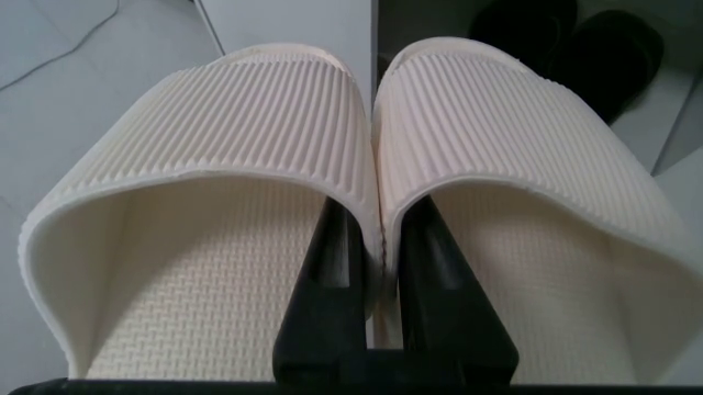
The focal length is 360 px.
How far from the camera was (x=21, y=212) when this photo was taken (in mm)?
870

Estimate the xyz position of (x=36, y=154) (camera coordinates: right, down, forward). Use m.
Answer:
(-0.846, -0.112, 0.963)

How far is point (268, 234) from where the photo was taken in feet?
0.49

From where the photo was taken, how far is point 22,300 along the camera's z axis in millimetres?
758

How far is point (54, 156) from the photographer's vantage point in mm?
952

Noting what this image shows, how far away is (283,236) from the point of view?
0.479ft

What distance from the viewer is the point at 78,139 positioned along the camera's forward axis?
0.97 m

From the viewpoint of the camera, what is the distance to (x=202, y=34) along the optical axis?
107.7 centimetres

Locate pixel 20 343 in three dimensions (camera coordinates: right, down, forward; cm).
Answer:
(-66.0, 29.8, 71.4)

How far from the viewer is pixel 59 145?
96.9cm

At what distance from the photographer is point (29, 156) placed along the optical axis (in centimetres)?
96.5
